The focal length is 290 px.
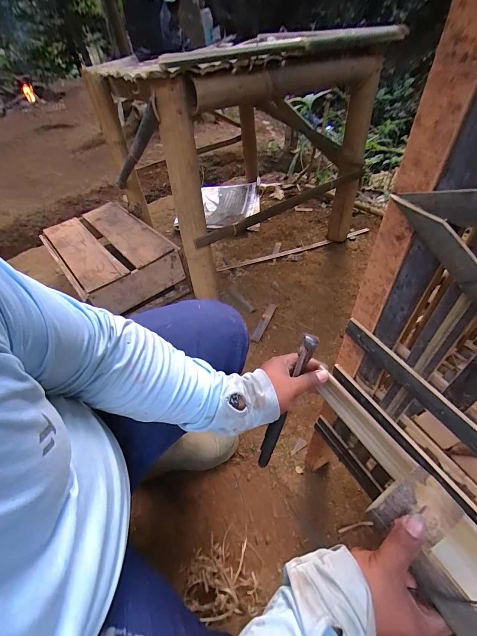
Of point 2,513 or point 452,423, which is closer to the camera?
point 2,513

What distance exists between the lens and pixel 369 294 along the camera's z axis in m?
0.32

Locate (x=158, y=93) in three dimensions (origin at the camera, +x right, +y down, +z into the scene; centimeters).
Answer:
(-16.7, -47.1, 61.9)

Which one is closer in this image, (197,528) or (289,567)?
(289,567)

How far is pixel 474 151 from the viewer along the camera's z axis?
0.628 ft

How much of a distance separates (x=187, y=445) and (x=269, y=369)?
376 mm

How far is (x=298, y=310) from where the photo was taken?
1054mm

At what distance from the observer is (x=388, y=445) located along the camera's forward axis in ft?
1.21

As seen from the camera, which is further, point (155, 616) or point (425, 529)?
point (155, 616)

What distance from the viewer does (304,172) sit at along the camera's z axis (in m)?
1.74

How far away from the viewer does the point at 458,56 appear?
0.597 feet

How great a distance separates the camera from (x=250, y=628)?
0.27 metres

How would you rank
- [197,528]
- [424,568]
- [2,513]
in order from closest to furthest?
[2,513], [424,568], [197,528]

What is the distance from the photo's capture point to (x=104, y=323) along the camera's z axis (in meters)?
0.32

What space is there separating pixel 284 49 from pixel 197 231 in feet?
1.51

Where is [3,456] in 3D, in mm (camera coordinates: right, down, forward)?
(-127, 74, 158)

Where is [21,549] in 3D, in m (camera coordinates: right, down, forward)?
(-0.126, 0.135, 0.171)

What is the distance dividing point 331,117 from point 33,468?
92.72 inches

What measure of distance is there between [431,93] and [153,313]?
395 mm

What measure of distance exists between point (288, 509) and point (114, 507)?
1.648 feet

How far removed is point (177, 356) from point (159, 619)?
0.29m

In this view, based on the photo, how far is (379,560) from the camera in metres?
0.27

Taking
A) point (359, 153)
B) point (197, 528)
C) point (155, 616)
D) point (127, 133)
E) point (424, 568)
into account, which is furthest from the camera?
point (127, 133)
